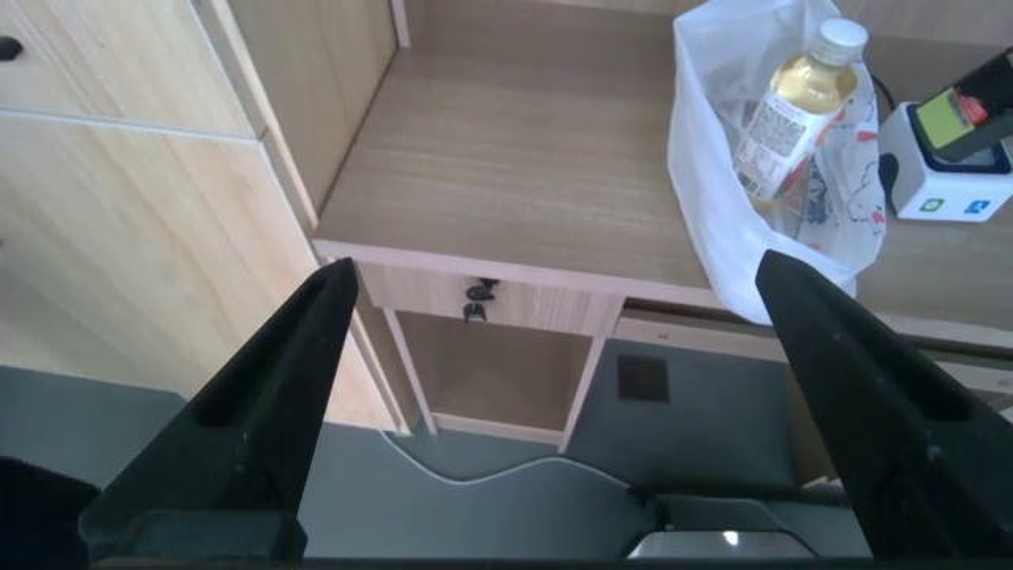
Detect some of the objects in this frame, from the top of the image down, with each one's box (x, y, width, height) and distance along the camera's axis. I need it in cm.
white plastic bag: [668, 0, 218, 325]; 57.3 cm
wooden cabinet: [0, 0, 416, 432]; 45.6 cm
clear plastic bottle: [734, 19, 135, 190]; 43.2 cm
white box device: [878, 103, 135, 119]; 49.7 cm

